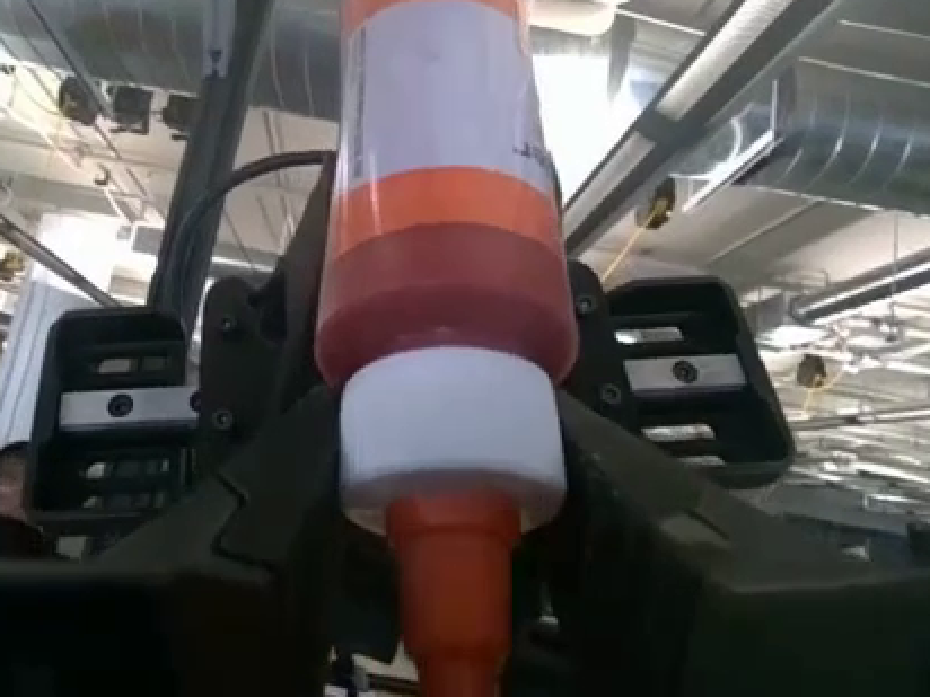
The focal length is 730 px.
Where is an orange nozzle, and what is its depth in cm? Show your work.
Pixel: (450, 587)
Edge pixels: (400, 606), (509, 606)
Apparent size = 509 - 400 = 109 px
True size ≈ 1.3 cm
Depth = focal length × true size / apparent size = 730 × 1.3 / 109 = 8.7 cm
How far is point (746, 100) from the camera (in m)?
2.187
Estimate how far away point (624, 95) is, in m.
2.589
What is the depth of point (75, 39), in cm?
259.2
